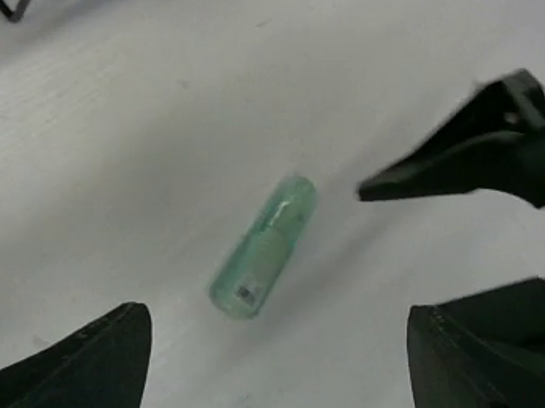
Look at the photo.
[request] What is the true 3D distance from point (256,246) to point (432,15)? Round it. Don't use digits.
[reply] Twenty-one centimetres
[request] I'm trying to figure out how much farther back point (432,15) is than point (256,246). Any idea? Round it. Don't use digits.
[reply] Nine centimetres
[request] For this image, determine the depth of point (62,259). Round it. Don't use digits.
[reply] Twenty-nine centimetres
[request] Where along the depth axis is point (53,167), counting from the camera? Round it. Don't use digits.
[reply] Twenty-nine centimetres
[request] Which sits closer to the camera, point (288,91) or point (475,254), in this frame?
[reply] Point (288,91)
